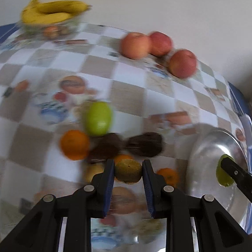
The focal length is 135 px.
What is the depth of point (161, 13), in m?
0.288
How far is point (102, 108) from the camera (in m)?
0.176
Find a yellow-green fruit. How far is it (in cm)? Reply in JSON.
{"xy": [128, 171], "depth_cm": 10.9}
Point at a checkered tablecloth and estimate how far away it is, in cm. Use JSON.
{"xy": [102, 71], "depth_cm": 24.4}
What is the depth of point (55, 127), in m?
0.182
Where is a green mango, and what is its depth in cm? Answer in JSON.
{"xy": [98, 118], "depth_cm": 17.1}
